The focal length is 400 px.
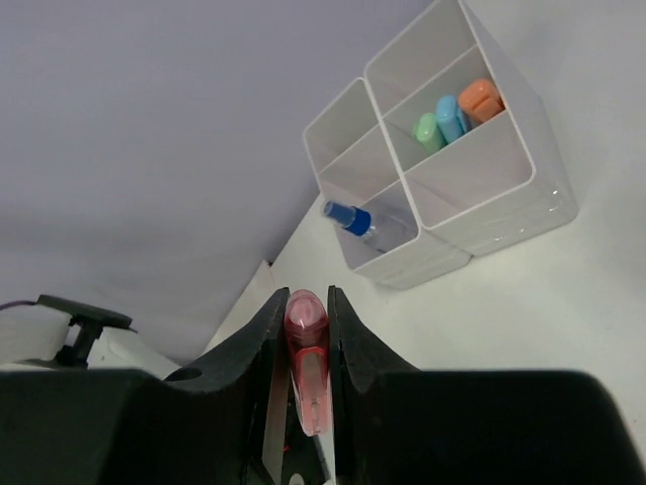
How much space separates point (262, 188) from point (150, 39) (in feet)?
0.813

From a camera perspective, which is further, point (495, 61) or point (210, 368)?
point (495, 61)

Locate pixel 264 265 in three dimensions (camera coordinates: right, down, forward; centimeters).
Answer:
(-10.4, 3.4, 69.4)

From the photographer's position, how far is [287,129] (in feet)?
1.936

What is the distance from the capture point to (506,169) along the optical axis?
314mm

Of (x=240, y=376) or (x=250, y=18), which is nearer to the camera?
(x=240, y=376)

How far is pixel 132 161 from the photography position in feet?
1.816

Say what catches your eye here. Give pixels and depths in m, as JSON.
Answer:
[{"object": "blue-white tube", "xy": [368, 224], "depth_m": 0.342}, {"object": "pink marker", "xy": [308, 354], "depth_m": 0.122}]

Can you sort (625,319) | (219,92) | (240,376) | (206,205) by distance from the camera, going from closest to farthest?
(240,376) < (625,319) < (219,92) < (206,205)

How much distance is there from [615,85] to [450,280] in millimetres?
200

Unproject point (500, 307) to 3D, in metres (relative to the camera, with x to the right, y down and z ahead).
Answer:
(0.142, 0.050, 0.321)

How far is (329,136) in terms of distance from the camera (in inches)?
16.40

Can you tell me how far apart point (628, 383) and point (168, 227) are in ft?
1.924

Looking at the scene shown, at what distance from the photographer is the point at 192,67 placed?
51.0 centimetres

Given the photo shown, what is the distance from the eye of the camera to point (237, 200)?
631mm

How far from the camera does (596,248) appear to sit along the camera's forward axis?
27.7cm

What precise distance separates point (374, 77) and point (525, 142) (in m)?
0.152

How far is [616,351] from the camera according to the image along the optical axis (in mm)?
247
